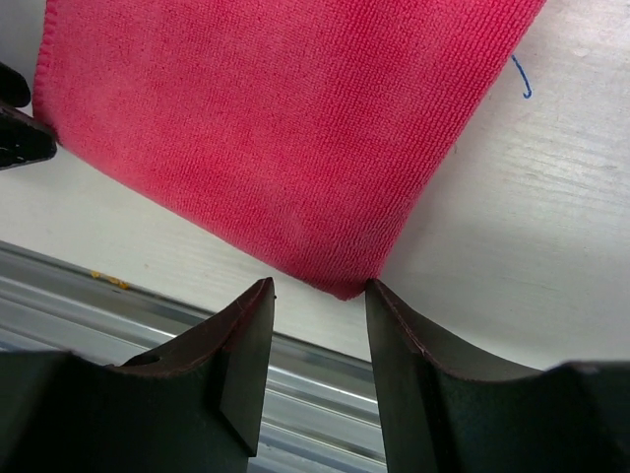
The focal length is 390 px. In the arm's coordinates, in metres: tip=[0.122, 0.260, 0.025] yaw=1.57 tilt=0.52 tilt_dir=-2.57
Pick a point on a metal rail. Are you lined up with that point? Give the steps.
Metal rail: at (98, 287)
Where the gripper would land: (319, 289)
Offset right in the image ≈ -0.134 m
Offset up in the image ≈ -0.034 m
Image right, in the arm's axes = (cos(yaw), sin(yaw)) = (cos(1.57), sin(1.57)) = (0.001, 1.000)
Image up, in the arm's axes = (-sin(yaw), cos(yaw)) = (-1.000, 0.001)
Move = offset right × image right + offset up × image up = -0.134 × (0.001, 1.000) + (-0.034) × (-1.000, 0.001) = (0.034, -0.134) m
Goal = tip + move = (0.122, 0.260) + (0.034, -0.134) = (0.156, 0.126) m
Length of the move = √(0.034² + (-0.134)²) = 0.138 m
Lined up (within 0.02 m)? 0.138 ≥ 0.02, so no
